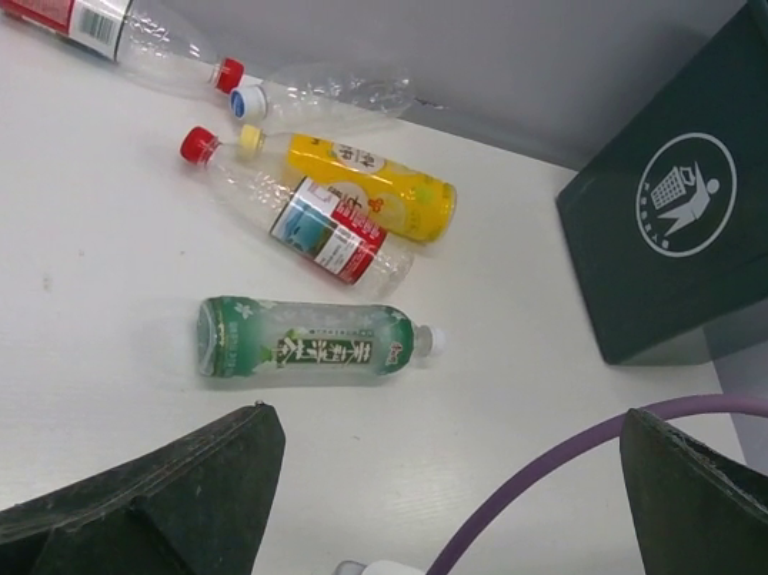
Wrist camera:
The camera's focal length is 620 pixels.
**Question:** Guess the length of the bottle at (314,220). [mm]
**Answer:** 223 millimeters

**Question:** Ignore everything else; how wide is the bottle at (314,220)? [mm]
**Answer:** 61 millimeters

**Question:** If you measured straight from the dark green bin at (755,213) to the red cap at (230,67) with a ruler, what would you get? [mm]
**Answer:** 523 millimeters

**Question:** What's the distance to the red cap at (230,67) from the camera position? [mm]
**Answer:** 583 millimeters

